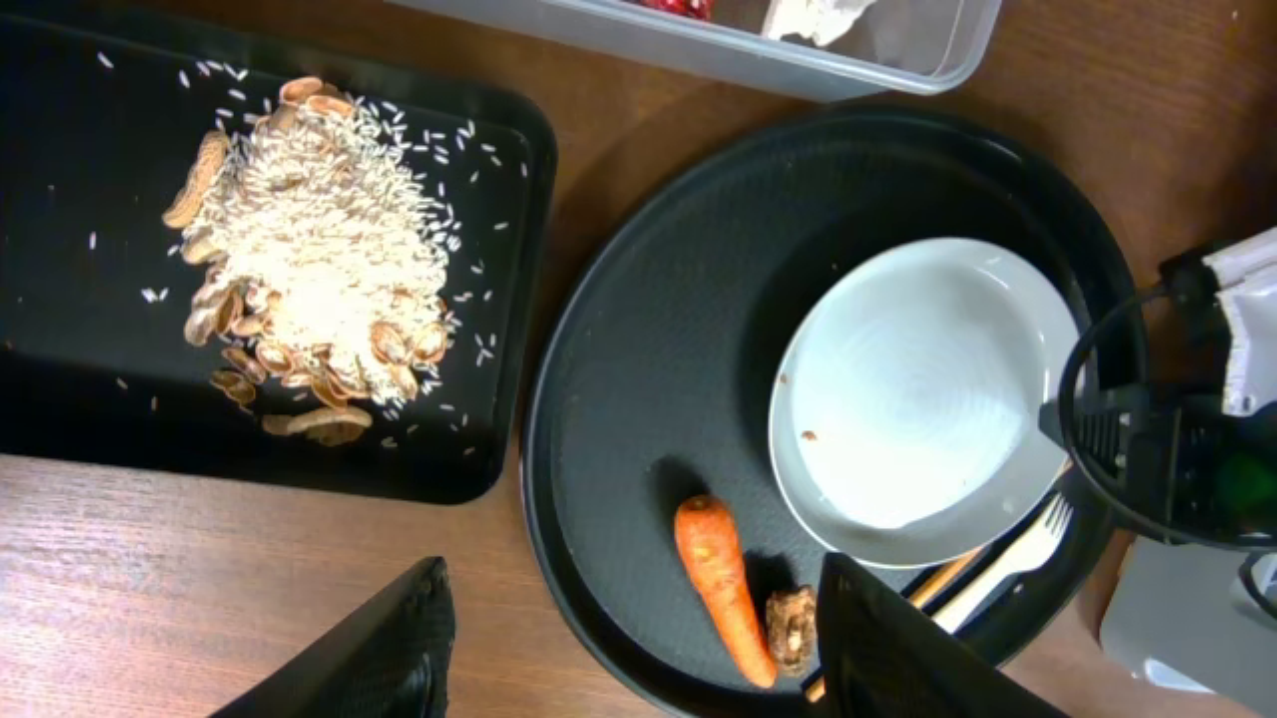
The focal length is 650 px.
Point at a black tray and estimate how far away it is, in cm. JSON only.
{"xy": [104, 128], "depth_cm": 28.1}
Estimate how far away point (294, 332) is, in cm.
30.1
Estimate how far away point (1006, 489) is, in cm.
39.1
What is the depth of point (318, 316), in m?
0.300
